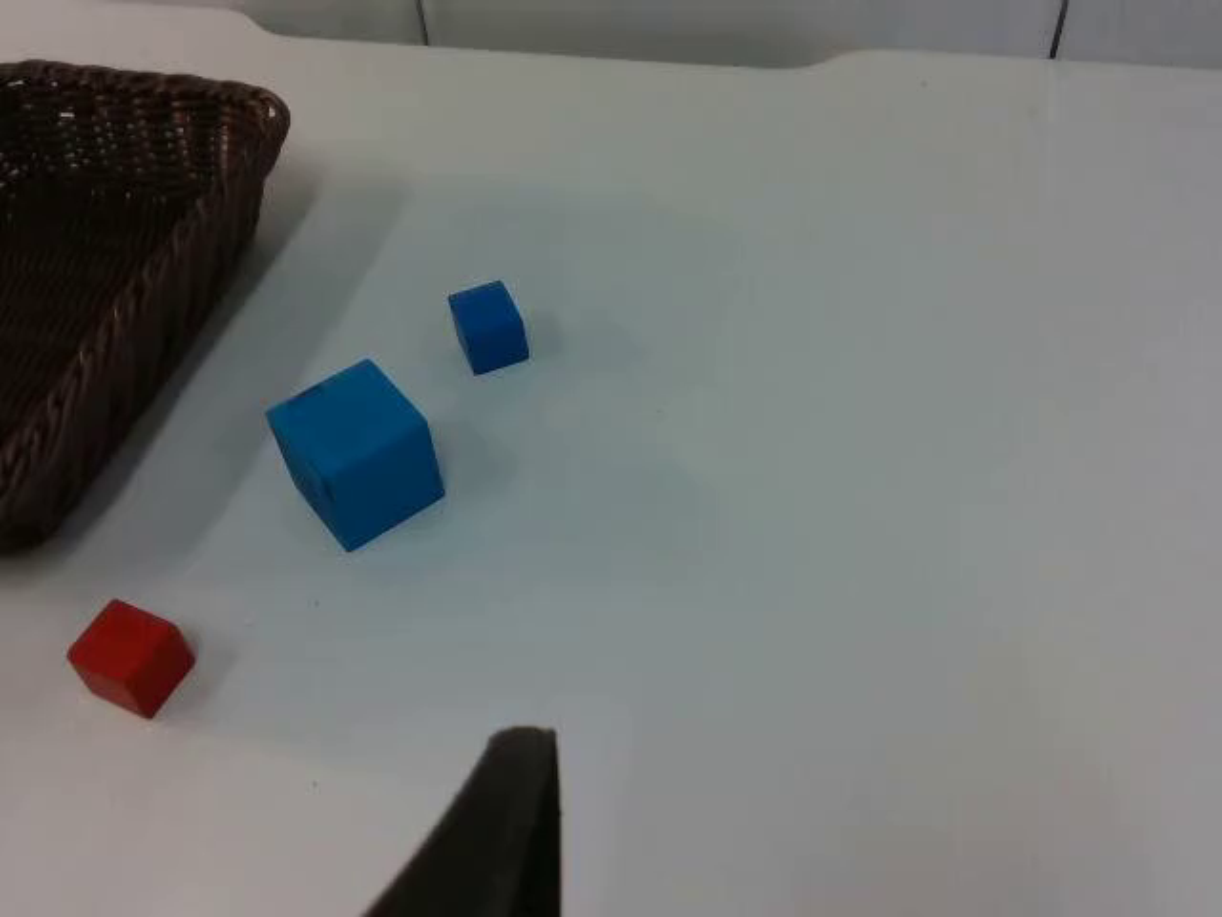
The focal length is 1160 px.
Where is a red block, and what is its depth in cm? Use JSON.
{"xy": [128, 656], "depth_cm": 43.4}
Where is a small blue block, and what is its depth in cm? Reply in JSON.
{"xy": [487, 329], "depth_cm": 54.3}
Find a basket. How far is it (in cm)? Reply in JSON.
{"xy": [193, 249], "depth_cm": 53.2}
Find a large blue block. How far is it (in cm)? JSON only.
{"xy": [354, 453], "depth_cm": 46.1}
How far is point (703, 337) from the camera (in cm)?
56.9
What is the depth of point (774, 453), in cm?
51.8
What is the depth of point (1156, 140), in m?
0.651
